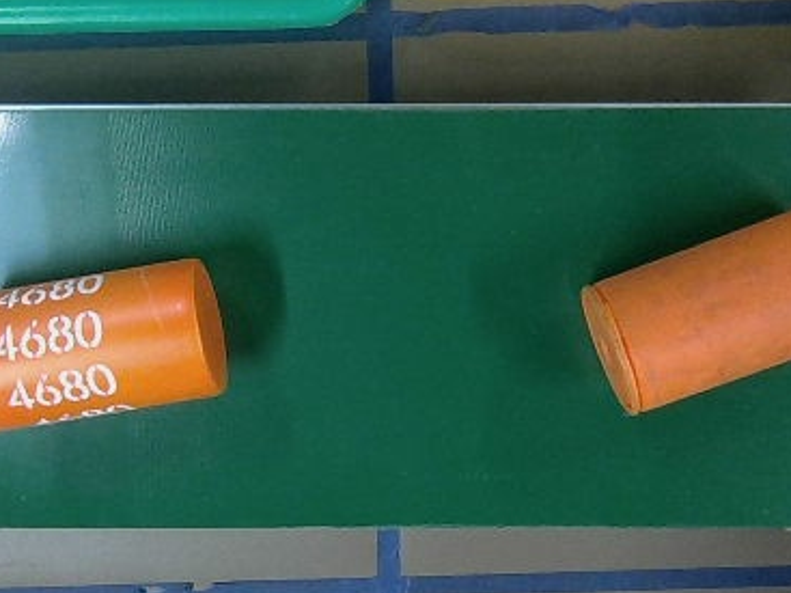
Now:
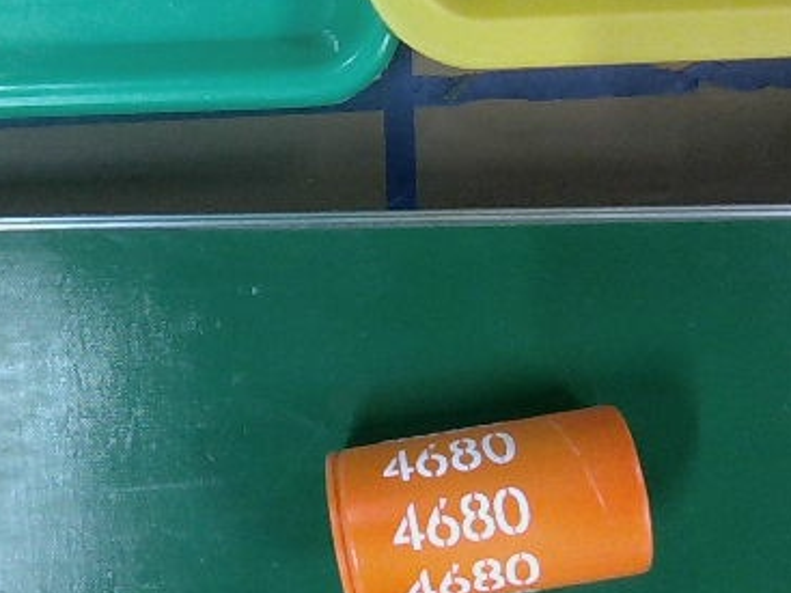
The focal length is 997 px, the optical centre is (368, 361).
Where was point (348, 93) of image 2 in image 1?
[332, 18]
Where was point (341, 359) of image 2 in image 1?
[328, 223]
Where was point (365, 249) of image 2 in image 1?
[349, 130]
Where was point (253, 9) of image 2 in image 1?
out of view
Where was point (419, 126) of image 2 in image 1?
[396, 53]
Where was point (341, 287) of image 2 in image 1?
[329, 162]
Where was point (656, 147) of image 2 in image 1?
[595, 75]
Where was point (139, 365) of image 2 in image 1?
[161, 227]
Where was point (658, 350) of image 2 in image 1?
[588, 219]
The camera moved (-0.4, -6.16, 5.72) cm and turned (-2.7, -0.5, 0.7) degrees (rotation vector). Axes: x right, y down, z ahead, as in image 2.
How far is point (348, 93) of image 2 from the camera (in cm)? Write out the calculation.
In image 1: (332, 18)
Lens distortion: small
With the camera's turn undone = (332, 18) rotated by (2.7, 0.5, -0.7) degrees = (336, -35)
Disparity in y = -35 - 93 = -128 px
Pixels from centre = -35 - 361 = -396 px
Depth = (focal length · move down - pixels from centre · move ahead) / disparity = (997 · (-6.16) - (-396) · 5.72) / (-128) = (-6141.52 - (-2265.12)) / (-128) = -3876.4 / (-128) = 30.3 cm
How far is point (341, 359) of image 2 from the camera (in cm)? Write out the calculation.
In image 1: (328, 223)
Lens distortion: small
With the camera's turn undone = (328, 223) rotated by (2.7, 0.5, -0.7) degrees = (334, 175)
Disparity in y = 175 - 359 = -184 px
Pixels from centre = 175 - 361 = -186 px
Depth = (focal length · move down - pixels from centre · move ahead) / disparity = (997 · (-6.16) - (-186) · 5.72) / (-184) = (-6141.52 - (-1063.92)) / (-184) = -5077.6 / (-184) = 27.6 cm
